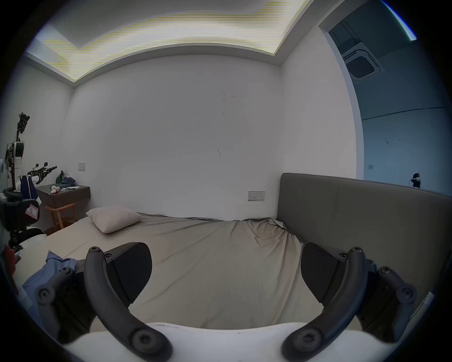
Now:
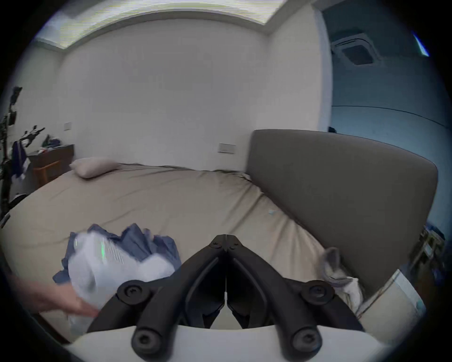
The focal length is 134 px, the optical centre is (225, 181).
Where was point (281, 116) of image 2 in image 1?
[313, 158]
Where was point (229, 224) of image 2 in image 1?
[280, 295]
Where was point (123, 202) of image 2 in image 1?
[155, 273]
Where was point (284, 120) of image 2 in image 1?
[316, 163]
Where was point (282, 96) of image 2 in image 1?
[311, 136]
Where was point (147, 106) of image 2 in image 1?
[168, 154]
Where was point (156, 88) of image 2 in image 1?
[176, 133]
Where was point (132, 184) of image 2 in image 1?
[161, 247]
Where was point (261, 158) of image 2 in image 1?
[295, 205]
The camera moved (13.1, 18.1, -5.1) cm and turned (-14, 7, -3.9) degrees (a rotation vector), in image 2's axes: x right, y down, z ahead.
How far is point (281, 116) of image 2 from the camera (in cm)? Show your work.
Same point in image 1: (313, 158)
Lens distortion: too large to triangulate
Estimated depth ≈ 97.4 cm
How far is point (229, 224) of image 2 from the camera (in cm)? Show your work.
Same point in image 1: (280, 295)
Lens distortion: too large to triangulate
Estimated depth ≈ 59.4 cm
